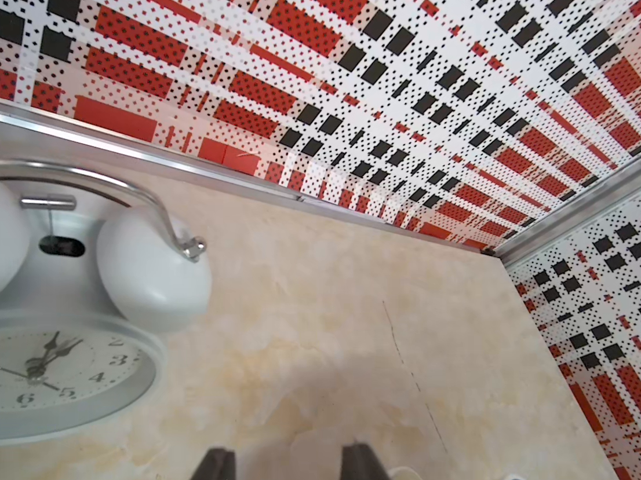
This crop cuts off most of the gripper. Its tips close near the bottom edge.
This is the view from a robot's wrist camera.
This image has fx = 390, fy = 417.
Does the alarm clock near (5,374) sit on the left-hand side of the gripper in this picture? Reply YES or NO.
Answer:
YES.
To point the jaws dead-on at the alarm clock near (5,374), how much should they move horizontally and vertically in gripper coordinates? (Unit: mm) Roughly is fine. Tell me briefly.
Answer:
Go 116 mm left and 29 mm down.
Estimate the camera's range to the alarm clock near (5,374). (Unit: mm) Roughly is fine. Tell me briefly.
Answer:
Approximately 162 mm.
